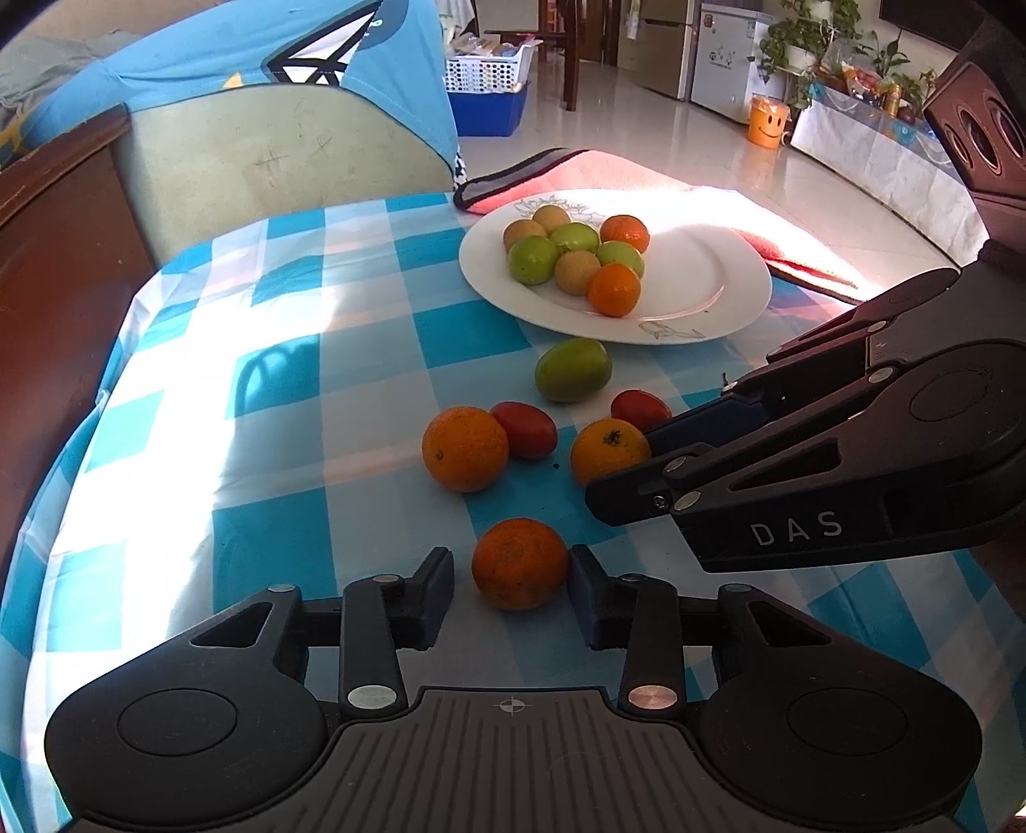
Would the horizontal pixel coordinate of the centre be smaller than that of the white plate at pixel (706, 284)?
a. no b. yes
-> b
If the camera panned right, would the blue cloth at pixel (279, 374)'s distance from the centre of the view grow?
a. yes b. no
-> a
